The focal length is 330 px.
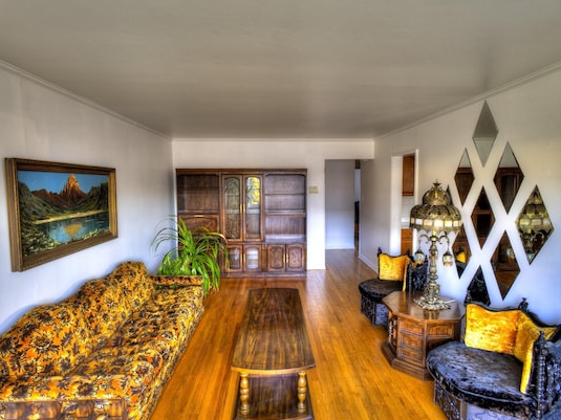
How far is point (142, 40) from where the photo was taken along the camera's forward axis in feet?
5.89

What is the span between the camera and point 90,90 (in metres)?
2.82

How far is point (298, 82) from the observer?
253cm

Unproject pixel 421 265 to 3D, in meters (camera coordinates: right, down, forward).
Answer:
(1.52, 0.60, 3.51)

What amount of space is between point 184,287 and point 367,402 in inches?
92.7

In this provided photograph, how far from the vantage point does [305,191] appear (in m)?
5.94

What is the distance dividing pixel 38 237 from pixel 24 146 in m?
0.66

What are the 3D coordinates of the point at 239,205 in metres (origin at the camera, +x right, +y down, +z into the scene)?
(-0.72, -0.08, 5.84)

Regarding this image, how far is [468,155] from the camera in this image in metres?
3.20

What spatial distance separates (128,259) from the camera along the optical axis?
4.04 meters

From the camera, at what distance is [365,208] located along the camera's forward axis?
22.0ft

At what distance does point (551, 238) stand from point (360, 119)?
247 cm

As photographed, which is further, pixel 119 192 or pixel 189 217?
pixel 189 217

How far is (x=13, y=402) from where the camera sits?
184 cm

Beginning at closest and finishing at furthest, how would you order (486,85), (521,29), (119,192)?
(521,29), (486,85), (119,192)

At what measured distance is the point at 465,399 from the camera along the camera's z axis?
200 centimetres

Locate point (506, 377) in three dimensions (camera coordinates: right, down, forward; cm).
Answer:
(143, 106, 205)

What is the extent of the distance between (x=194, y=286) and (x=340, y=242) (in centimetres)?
495

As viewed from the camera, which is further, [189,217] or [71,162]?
[189,217]

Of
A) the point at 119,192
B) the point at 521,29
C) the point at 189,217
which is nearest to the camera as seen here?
the point at 521,29

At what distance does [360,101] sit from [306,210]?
306 cm

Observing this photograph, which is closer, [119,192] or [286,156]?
[119,192]

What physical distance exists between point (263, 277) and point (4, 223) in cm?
408
